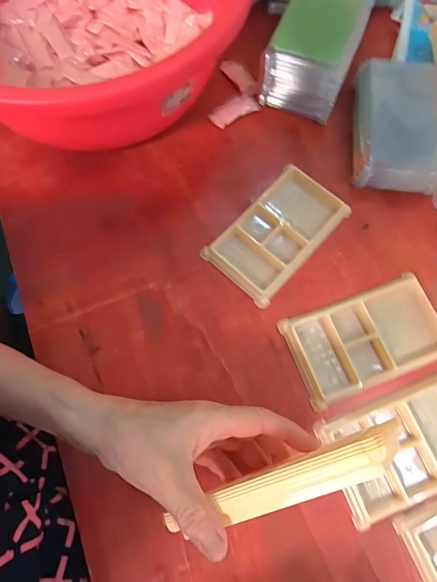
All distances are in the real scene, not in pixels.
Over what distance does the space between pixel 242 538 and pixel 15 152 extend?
423mm

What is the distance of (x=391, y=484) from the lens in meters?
0.300

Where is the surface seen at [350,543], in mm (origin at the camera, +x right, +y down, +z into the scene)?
(101, 194, 290)

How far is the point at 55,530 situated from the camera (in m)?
0.301

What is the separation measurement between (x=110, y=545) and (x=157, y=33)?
0.500 m

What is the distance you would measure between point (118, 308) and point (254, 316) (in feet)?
0.415

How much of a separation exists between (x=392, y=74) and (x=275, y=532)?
0.432 metres

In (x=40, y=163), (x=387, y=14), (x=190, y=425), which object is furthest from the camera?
(x=387, y=14)

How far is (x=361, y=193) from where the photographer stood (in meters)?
0.378

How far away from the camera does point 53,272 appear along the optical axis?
354mm

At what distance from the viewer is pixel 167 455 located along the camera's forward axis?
8.63 inches

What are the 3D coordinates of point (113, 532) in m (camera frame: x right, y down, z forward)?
(-0.082, 0.188, 0.293)

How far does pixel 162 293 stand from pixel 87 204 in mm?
128

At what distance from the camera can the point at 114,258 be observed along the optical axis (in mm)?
357

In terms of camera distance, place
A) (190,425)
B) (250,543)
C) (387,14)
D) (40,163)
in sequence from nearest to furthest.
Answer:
(190,425), (250,543), (40,163), (387,14)

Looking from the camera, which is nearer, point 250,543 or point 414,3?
point 250,543

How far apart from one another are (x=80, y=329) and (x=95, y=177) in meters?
0.162

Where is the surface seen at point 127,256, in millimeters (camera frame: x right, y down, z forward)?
(-89, -34, 357)

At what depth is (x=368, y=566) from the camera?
0.286 metres

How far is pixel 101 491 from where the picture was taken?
300 millimetres

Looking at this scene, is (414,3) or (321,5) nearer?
(321,5)

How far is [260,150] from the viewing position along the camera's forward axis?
38.6 cm

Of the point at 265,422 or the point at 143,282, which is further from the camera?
the point at 143,282
